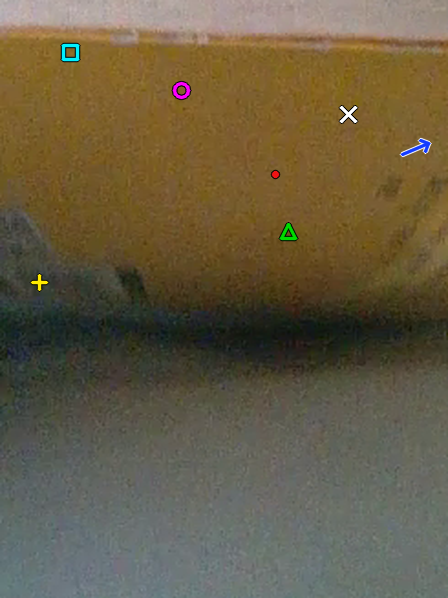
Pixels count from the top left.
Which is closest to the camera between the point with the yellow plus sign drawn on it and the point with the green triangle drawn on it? point with the green triangle drawn on it
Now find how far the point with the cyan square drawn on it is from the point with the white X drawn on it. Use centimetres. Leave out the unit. 3.3
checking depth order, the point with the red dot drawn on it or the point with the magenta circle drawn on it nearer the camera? point with the magenta circle drawn on it
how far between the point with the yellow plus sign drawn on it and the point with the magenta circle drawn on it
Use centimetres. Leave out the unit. 7.8
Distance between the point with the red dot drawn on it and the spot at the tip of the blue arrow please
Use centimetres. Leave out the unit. 2.1
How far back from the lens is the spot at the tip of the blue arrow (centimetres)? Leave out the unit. 9.1
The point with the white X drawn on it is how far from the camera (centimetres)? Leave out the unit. 8.4
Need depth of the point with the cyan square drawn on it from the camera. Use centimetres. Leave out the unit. 7.2
